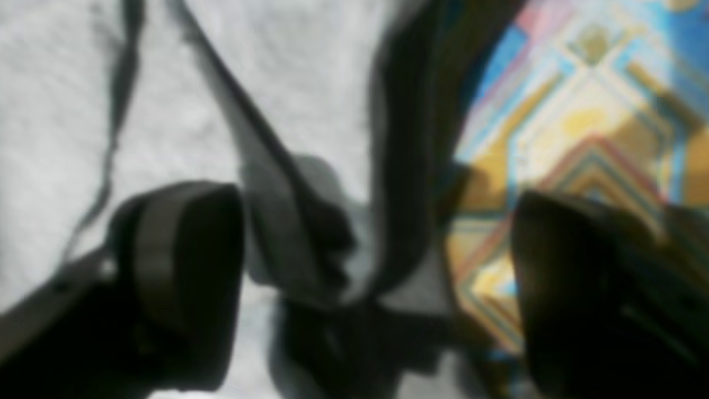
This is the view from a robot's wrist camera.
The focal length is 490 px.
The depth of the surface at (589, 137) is 101 millimeters.
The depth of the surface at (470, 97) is 110 millimeters.
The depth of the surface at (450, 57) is 110 millimeters.
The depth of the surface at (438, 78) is 112 millimeters.
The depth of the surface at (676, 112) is 95 millimeters.
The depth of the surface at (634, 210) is 100 millimeters.
